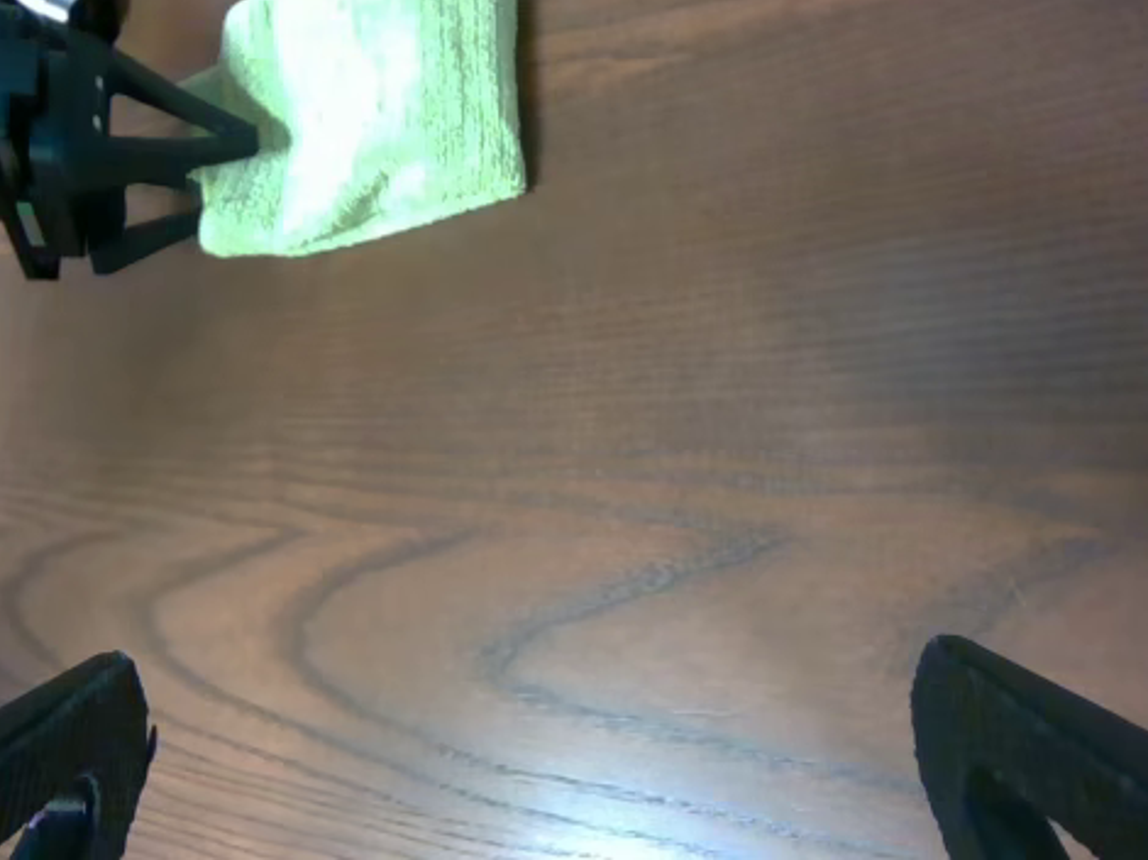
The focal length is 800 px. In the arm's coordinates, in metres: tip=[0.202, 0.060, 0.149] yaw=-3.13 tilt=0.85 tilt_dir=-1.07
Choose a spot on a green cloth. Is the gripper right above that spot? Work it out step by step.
Green cloth: pixel (362, 69)
Spot straight below the gripper: (776, 680)
Error right in the picture ≈ -0.137 m
Error up in the picture ≈ 0.240 m
Picture right, in the arm's axes = (cos(yaw), sin(yaw)) = (cos(-3.13), sin(-3.13)) = (-1.000, -0.012)
Picture up, in the arm's axes = (-sin(yaw), cos(yaw)) = (0.012, -1.000)
Move = error right × picture right + error up × picture up = -0.137 × (-1.000, -0.012) + 0.240 × (0.012, -1.000) = (0.140, -0.238) m
Goal = tip + move = (0.202, 0.060) + (0.140, -0.238) = (0.342, -0.178) m
Length of the move = √(0.140² + (-0.238)²) = 0.276 m
Lined up (within 0.02 m)? 0.276 ≥ 0.02, so no
